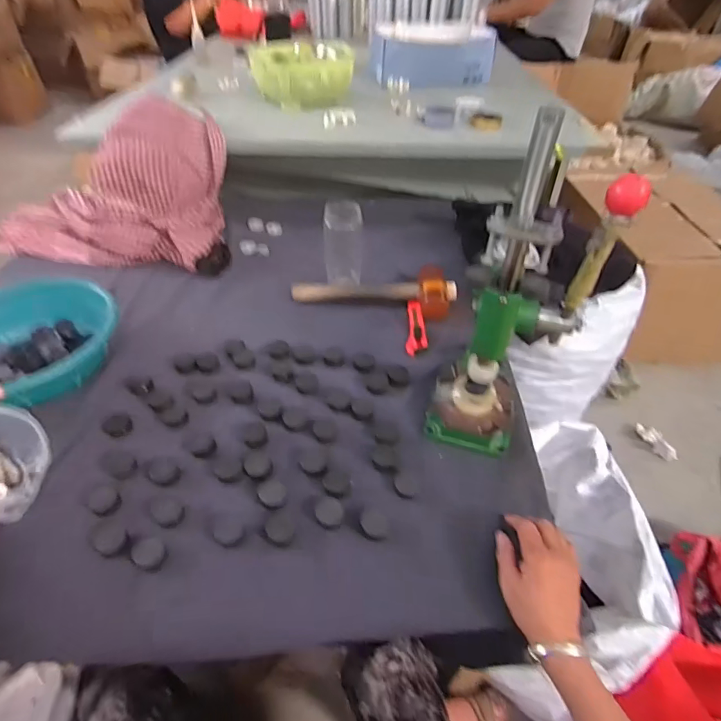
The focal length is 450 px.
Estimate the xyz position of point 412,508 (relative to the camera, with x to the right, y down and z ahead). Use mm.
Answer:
(63, 178, 543)

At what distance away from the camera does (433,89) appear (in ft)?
4.22

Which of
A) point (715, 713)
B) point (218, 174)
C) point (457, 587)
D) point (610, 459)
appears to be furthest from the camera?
point (218, 174)

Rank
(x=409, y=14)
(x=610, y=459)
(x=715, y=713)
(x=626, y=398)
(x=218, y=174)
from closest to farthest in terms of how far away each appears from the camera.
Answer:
(x=715, y=713), (x=610, y=459), (x=218, y=174), (x=626, y=398), (x=409, y=14)

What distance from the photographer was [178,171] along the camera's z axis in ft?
3.08

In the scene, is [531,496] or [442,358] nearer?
[531,496]

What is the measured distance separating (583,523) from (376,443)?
0.47m

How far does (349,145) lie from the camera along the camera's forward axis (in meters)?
1.03

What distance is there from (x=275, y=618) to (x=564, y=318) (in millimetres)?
494

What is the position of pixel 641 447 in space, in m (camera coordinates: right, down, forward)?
(0.769, 0.237, 1.236)

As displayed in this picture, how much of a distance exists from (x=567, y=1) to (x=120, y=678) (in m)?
2.69

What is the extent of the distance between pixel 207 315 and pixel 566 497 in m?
0.74

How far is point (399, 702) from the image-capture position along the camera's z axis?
19.26 inches

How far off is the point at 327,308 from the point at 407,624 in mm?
502

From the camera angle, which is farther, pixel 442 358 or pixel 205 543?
pixel 442 358

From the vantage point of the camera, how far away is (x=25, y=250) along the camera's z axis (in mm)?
951

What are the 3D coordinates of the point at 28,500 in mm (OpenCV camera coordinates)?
(-393, 166, 535)

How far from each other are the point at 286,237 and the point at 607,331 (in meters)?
0.69

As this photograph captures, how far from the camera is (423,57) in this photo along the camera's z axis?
1.24m

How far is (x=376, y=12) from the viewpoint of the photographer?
5.416 feet

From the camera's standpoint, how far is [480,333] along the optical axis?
55.8 cm

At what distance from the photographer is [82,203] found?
0.90 m
